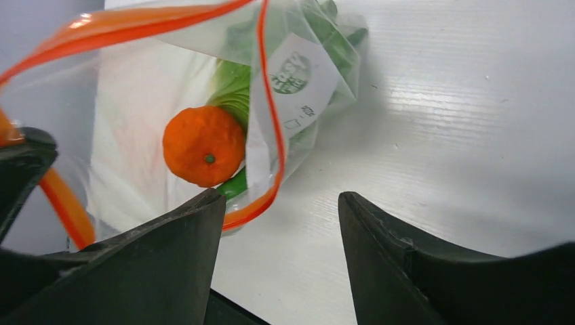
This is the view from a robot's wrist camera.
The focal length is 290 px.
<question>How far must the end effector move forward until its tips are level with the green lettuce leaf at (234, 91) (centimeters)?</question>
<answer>13.2 cm</answer>
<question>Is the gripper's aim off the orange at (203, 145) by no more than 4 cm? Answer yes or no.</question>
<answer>no</answer>
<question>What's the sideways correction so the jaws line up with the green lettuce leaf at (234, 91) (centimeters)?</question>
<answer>left: 4.3 cm</answer>
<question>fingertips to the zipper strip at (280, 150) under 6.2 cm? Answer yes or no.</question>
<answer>yes</answer>
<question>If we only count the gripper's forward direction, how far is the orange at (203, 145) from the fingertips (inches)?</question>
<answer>3.2 in</answer>
